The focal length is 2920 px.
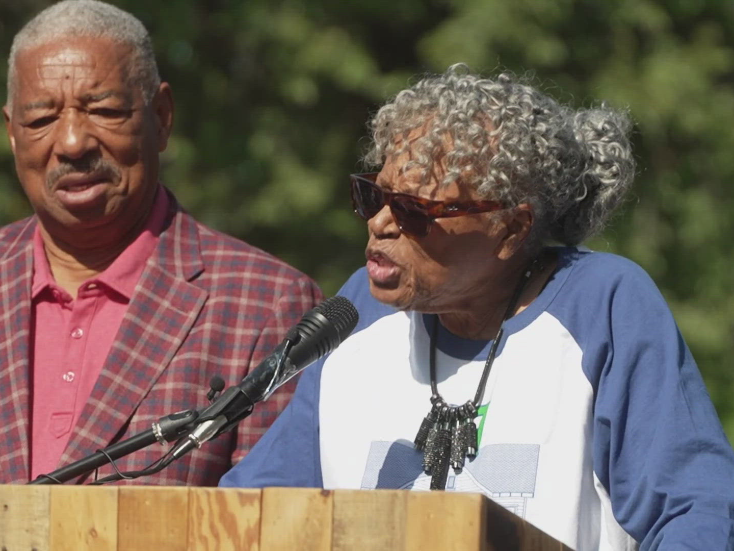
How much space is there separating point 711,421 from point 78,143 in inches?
96.6

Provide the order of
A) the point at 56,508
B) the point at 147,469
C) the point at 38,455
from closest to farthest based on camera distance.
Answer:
the point at 56,508 < the point at 147,469 < the point at 38,455

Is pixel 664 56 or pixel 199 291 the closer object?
pixel 199 291

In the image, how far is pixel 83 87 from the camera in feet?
24.6

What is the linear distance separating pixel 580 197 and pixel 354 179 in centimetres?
51

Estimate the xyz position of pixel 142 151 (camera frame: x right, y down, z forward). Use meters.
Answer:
(-0.59, -0.32, 7.67)

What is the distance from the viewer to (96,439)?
7.09m

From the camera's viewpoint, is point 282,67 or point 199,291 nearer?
point 199,291

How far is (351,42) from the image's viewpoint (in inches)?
619

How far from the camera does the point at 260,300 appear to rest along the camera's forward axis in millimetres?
7564

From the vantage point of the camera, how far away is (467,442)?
5777 millimetres

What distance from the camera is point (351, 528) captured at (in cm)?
436

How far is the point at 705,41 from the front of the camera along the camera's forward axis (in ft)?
53.2

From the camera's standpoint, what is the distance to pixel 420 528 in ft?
14.1

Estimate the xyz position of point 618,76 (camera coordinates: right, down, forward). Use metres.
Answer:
(1.34, -1.06, 15.59)

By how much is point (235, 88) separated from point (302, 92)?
1.08m

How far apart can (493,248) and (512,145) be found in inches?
8.8

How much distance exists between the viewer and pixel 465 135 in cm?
595

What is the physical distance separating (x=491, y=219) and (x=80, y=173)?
5.87 feet

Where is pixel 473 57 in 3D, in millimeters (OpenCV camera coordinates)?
(530, -1086, 14560)

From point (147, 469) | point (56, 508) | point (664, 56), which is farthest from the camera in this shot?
point (664, 56)

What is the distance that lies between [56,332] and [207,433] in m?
2.30

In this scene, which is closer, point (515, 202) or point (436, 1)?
point (515, 202)
